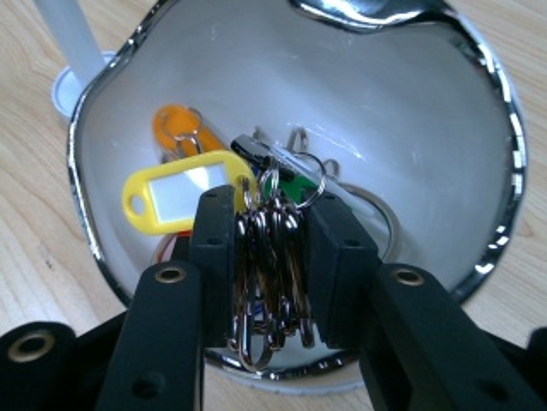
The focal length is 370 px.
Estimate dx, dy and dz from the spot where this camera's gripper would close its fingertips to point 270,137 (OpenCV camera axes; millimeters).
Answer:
(1, -37, 54)

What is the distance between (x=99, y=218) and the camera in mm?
121

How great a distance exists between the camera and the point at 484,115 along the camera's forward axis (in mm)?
104

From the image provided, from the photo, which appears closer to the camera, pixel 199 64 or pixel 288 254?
pixel 288 254

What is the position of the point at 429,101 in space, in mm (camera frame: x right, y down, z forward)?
(51, -34, 127)

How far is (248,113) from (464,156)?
8.8 cm

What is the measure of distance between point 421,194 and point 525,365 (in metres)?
0.085

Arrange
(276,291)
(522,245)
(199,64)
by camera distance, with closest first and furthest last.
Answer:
(276,291), (199,64), (522,245)

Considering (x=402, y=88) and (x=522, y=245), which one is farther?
(x=522, y=245)

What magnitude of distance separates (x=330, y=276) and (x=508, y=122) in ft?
0.191

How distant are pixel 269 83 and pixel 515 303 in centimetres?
14.8

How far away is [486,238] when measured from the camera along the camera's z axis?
0.309 ft

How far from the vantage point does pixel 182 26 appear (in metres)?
0.132

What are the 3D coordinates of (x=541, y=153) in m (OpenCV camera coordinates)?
(0.145, -0.028, 0.216)

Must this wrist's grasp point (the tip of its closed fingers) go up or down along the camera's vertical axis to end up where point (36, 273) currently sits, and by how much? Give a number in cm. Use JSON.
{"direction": "down", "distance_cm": 2.9}

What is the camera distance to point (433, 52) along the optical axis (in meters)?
0.112

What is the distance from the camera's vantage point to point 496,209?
0.095 metres

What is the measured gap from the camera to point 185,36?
0.450 feet

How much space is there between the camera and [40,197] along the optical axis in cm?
20.1

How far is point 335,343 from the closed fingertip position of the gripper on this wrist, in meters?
0.042

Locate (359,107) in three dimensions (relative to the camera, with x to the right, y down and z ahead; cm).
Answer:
(3.4, -4.0, 15.3)

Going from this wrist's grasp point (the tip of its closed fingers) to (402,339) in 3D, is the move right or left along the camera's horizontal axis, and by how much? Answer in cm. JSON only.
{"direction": "right", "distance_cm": 2.3}

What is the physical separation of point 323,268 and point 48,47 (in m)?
0.281

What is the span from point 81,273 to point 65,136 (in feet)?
0.306

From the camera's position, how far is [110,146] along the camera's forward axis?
0.436 feet

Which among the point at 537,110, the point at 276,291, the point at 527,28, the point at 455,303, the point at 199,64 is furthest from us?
the point at 527,28

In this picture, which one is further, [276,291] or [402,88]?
[402,88]
